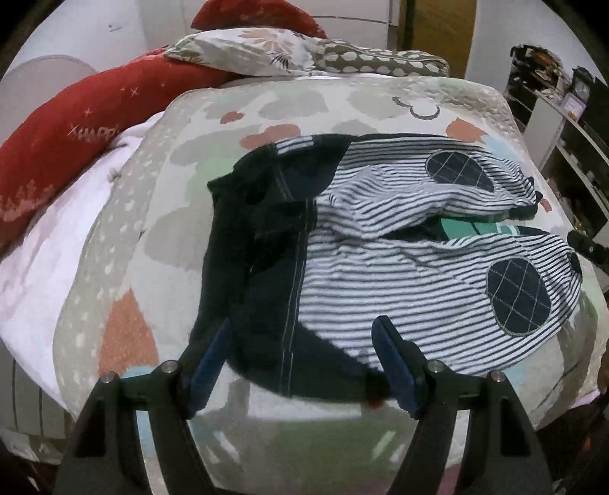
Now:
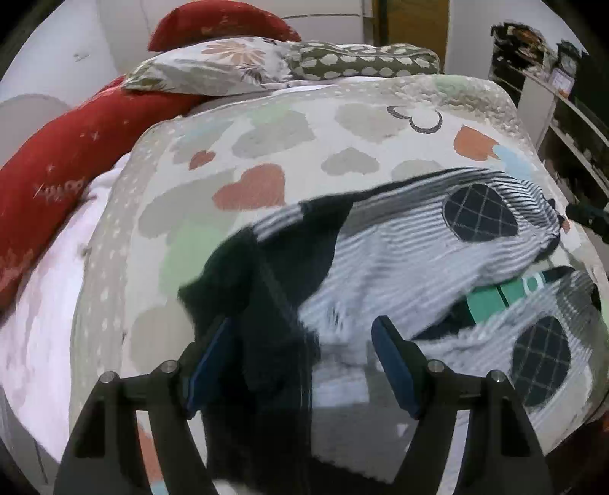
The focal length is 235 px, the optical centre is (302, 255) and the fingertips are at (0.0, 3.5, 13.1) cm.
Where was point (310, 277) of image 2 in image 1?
[314, 188]
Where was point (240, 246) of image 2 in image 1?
[263, 155]
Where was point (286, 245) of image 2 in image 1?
[297, 166]
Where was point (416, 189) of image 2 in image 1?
[402, 142]
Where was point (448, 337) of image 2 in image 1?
[425, 241]
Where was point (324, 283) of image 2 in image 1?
[324, 191]
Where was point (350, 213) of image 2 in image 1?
[348, 149]
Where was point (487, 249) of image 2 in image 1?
[460, 187]
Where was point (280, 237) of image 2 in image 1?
[294, 155]
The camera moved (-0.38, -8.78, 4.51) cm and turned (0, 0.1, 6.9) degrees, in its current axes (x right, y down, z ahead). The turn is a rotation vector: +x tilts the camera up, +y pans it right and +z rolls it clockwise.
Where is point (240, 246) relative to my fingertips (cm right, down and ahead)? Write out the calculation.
Match in image 1: (263, 155)
Lens distortion: too large to triangulate
Estimated depth ≈ 16.8 cm
Right of the camera = (x − centre x) × depth / focal length = (240 − 302) × 16.8 / 235 = -4.4 cm
Down from the camera = (y − centre y) × depth / focal length = (246 − 255) × 16.8 / 235 = -0.6 cm
Offset = (right, down, depth) − fingertips = (-4.4, -0.6, 16.8) − (0.0, 3.5, 13.1) = (-4.4, -4.1, 3.7) cm
Between the fingers? no
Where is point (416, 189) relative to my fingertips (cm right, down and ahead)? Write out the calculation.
Match in image 1: (402, 142)
Lens distortion: too large to triangulate
Estimated depth ≈ 19.8 cm
Right of the camera ≈ 10.9 cm
Down from the camera ≈ -6.4 cm
Offset = (right, down, depth) − fingertips = (10.9, -6.4, 19.8) − (0.0, 3.5, 13.1) = (10.9, -9.9, 6.7) cm
Between the fingers? no
